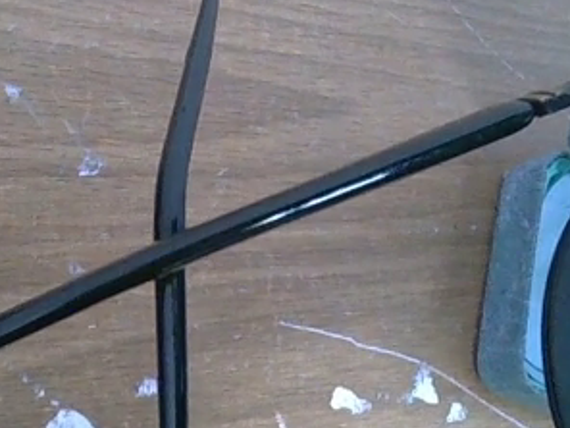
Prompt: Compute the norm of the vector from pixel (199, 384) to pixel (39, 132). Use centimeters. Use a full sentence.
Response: Taking depth into account, pixel (199, 384) and pixel (39, 132) are 6.4 centimeters apart.

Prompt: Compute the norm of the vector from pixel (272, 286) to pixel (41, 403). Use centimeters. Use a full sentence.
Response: Taking depth into account, pixel (272, 286) and pixel (41, 403) are 6.0 centimeters apart.

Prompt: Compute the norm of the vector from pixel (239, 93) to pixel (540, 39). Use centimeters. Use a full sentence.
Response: Taking depth into account, pixel (239, 93) and pixel (540, 39) are 10.9 centimeters apart.

